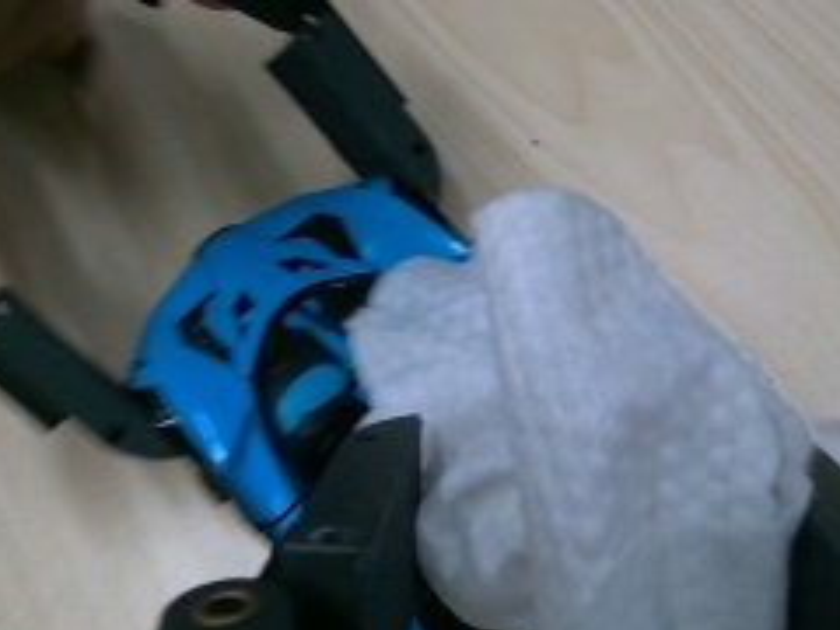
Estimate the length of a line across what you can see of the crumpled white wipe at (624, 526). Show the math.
Real size ≈ 4.5 cm
Edge pixels: (420, 559), (808, 498)
Size in the image = √((808 - 420)² + (559 - 498)²) = 393 px
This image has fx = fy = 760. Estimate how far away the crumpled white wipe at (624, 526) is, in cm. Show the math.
Depth = focal length · real size / size in the image = 760 · 4.5 / 393 = 8.7 cm
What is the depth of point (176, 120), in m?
0.194
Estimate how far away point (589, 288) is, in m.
0.091
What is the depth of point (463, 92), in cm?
19.0
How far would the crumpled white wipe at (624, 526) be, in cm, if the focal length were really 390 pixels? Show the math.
Depth = focal length · real size / size in the image = 390 · 4.5 / 393 = 4.5 cm
